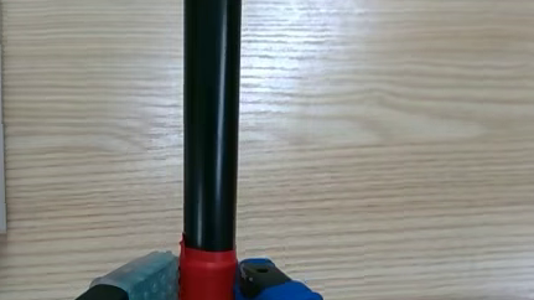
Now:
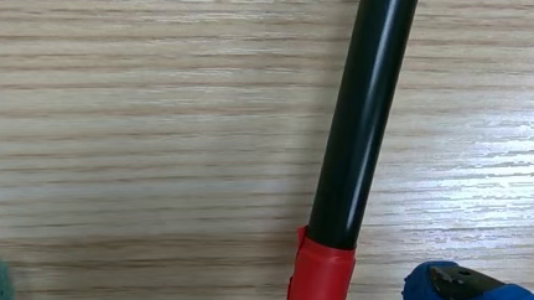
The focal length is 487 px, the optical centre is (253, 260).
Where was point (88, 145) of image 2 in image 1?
[116, 257]
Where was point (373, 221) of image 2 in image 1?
hidden
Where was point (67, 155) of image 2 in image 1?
[104, 263]
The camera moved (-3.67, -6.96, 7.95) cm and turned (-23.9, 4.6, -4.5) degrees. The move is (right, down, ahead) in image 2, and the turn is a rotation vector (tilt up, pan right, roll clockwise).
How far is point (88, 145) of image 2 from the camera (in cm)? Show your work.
Match in image 1: (116, 257)
Lens distortion: small
With the camera's turn undone = (116, 257) rotated by (23.9, -4.6, 4.5) degrees = (65, 23)
Disparity in y = 23 - 145 = -122 px
Pixels from centre = 23 - 260 = -237 px
Depth = (focal length * move down - pixels from centre * move ahead) / disparity = (487 * (-6.96) - (-237) * 7.95) / (-122) = (-3389.52 - (-1884.15)) / (-122) = -1505.37 / (-122) = 12.3 cm
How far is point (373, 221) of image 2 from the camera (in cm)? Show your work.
Match in image 1: hidden, so can't triangulate
Depth by eye: about 14.5 cm
